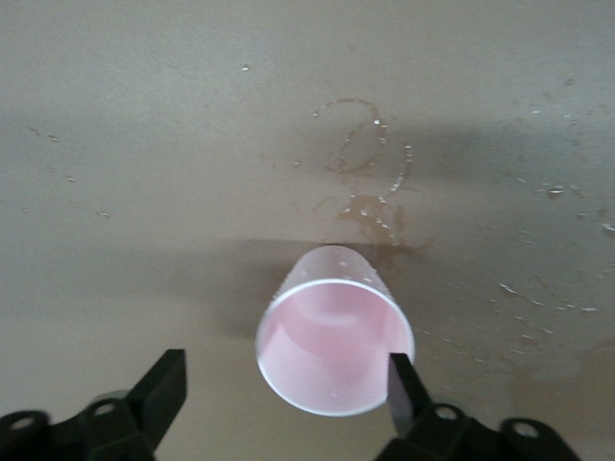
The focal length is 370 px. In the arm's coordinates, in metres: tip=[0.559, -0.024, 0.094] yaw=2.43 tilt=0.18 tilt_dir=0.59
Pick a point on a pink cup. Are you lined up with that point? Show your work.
Pink cup: pixel (306, 364)
Where the gripper would land: (302, 287)
Offset right in the image ≈ 0.004 m
Offset up in the image ≈ -0.027 m
Image right, in the arm's axes = (cos(yaw), sin(yaw)) = (cos(2.43), sin(2.43)) = (-0.757, 0.653)
Image up, in the arm's axes = (-sin(yaw), cos(yaw)) = (-0.653, -0.757)
Move = offset right × image right + offset up × image up = 0.004 × (-0.757, 0.653) + (-0.027) × (-0.653, -0.757) = (0.015, 0.023) m
Target = tip + move = (0.559, -0.024) + (0.015, 0.023) = (0.574, -0.001) m
Distance to move = √(0.015² + 0.023²) = 0.027 m
Lined up (within 0.02 m)? 0.027 ≥ 0.02, so no
